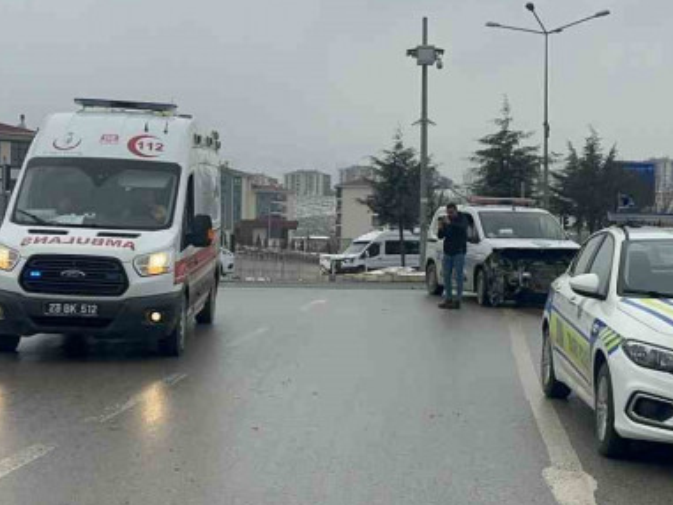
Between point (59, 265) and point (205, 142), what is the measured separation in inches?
162

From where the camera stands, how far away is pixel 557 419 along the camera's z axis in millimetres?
8647

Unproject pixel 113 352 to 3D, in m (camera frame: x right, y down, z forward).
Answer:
(-2.43, 1.09, 12.42)

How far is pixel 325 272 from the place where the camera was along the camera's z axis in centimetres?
4945

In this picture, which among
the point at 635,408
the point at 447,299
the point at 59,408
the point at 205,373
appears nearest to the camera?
the point at 635,408

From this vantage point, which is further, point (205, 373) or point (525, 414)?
point (205, 373)

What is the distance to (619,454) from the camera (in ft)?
23.4

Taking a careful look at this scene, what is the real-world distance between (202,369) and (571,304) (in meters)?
3.87

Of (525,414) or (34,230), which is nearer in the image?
(525,414)

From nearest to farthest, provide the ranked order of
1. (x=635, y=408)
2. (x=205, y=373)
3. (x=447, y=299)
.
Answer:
(x=635, y=408) → (x=205, y=373) → (x=447, y=299)

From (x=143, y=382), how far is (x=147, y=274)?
1535 mm

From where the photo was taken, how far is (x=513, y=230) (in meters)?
21.0

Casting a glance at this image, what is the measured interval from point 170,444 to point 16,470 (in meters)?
1.15

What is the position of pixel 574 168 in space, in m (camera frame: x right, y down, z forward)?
(13.40, -4.72, 64.89)

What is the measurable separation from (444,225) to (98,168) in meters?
8.41

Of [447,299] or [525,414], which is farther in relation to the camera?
[447,299]

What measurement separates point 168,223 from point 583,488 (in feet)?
22.3

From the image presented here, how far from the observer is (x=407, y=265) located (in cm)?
4663

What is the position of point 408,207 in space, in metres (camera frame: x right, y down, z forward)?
(4.07, -2.54, 64.69)

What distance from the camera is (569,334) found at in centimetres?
878

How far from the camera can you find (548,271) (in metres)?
19.7

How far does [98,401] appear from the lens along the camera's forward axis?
906 cm

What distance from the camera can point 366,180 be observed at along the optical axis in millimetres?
66420
